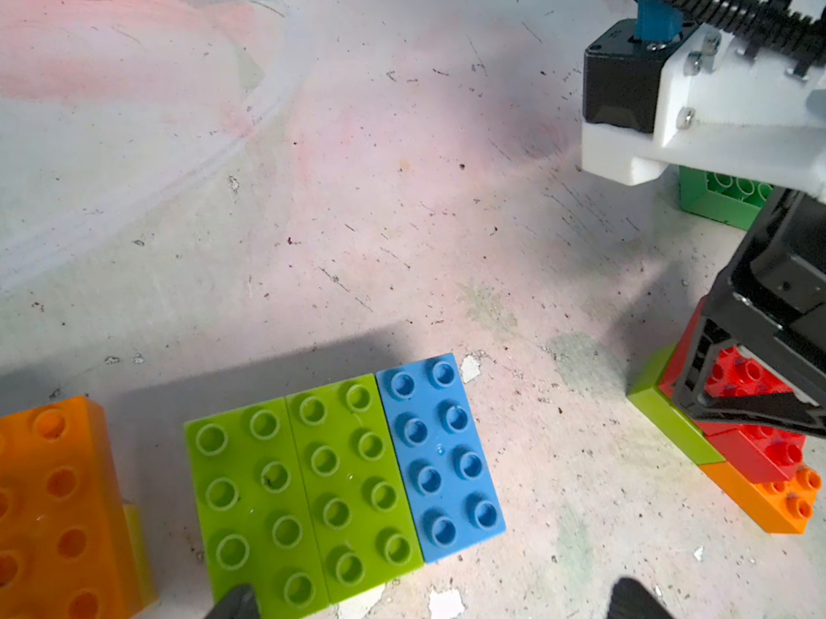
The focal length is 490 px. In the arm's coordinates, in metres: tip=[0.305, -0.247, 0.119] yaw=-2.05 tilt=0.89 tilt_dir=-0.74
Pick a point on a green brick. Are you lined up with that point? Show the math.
Green brick: at (365, 528)
Going straight down, the gripper lands at: (369, 560)
Error right in the image: about -0.001 m
Error up in the image: about 0.009 m
Image right, in the arm's axes = (cos(yaw), sin(yaw)) = (cos(-2.05), sin(-2.05)) = (-0.461, -0.887)
Image up, in the arm's axes = (-sin(yaw), cos(yaw)) = (0.887, -0.461)
Move = error right * image right + error up * image up = -0.001 * (-0.461, -0.887) + 0.009 * (0.887, -0.461) = (0.008, -0.003) m
Target = tip + move = (0.305, -0.247) + (0.008, -0.003) = (0.313, -0.250) m
Distance to move = sqrt(0.008^2 + (-0.003)^2) = 0.009 m
Lined up (within 0.02 m)? 0.009 < 0.02, so yes
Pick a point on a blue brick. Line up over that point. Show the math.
Blue brick: at (438, 447)
Going straight down, the gripper lands at: (369, 560)
Error right in the image: about 0.023 m
Error up in the image: about 0.034 m
Image right, in the arm's axes = (cos(yaw), sin(yaw)) = (cos(-2.05), sin(-2.05)) = (-0.461, -0.887)
Image up, in the arm's axes = (-sin(yaw), cos(yaw)) = (0.887, -0.461)
Move = error right * image right + error up * image up = 0.023 * (-0.461, -0.887) + 0.034 * (0.887, -0.461) = (0.020, -0.036) m
Target = tip + move = (0.305, -0.247) + (0.020, -0.036) = (0.325, -0.283) m
Distance to move = sqrt(0.020^2 + (-0.036)^2) = 0.041 m
Lined up before the move (within 0.02 m)? 0.041 >= 0.02, so no
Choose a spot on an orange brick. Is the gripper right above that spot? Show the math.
Orange brick: at (53, 550)
Going straight down, the gripper lands at: (369, 560)
Error right in the image: about -0.090 m
Error up in the image: about 0.005 m
Image right, in the arm's axes = (cos(yaw), sin(yaw)) = (cos(-2.05), sin(-2.05)) = (-0.461, -0.887)
Image up, in the arm's axes = (-sin(yaw), cos(yaw)) = (0.887, -0.461)
Move = error right * image right + error up * image up = -0.090 * (-0.461, -0.887) + 0.005 * (0.887, -0.461) = (0.046, 0.078) m
Target = tip + move = (0.305, -0.247) + (0.046, 0.078) = (0.351, -0.169) m
Distance to move = sqrt(0.046^2 + 0.078^2) = 0.091 m
Lined up (within 0.02 m)? 0.091 >= 0.02, so no
